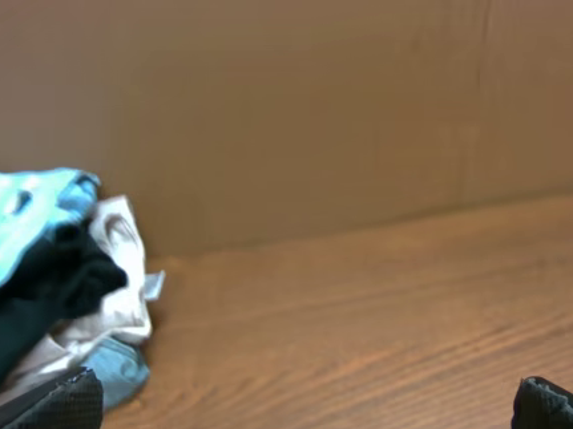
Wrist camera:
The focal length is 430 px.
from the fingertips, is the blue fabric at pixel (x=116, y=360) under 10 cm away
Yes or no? no
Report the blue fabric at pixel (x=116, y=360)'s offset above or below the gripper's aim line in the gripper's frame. down by 18.4 cm
